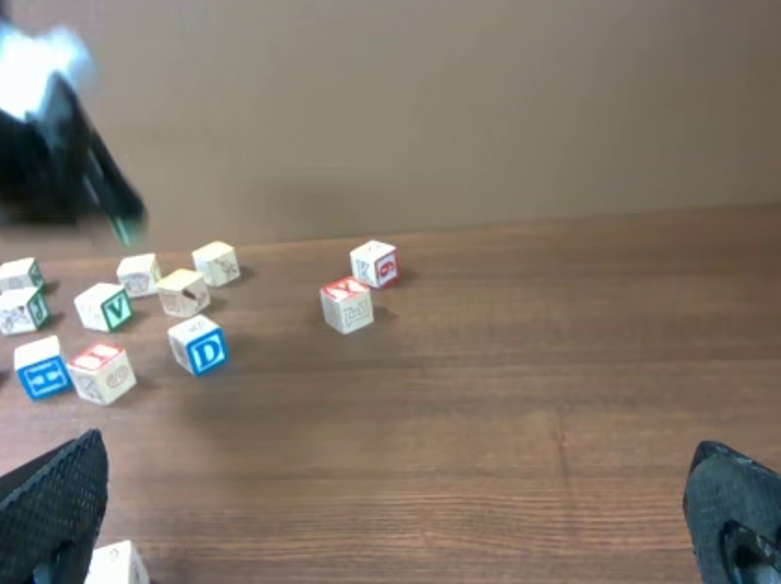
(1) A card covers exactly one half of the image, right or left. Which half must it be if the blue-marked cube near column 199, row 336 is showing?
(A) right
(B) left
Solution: (A) right
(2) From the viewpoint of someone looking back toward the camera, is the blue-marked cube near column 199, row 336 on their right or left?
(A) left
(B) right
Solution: (B) right
